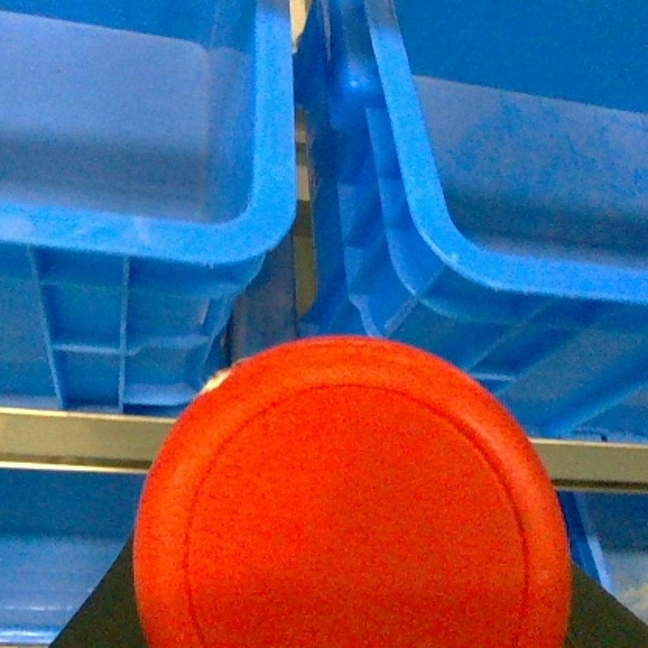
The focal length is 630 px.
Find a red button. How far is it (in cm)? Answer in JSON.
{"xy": [352, 502], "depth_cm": 6.3}
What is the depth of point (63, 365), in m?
0.256
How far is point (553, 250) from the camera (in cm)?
45.1
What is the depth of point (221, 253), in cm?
18.5
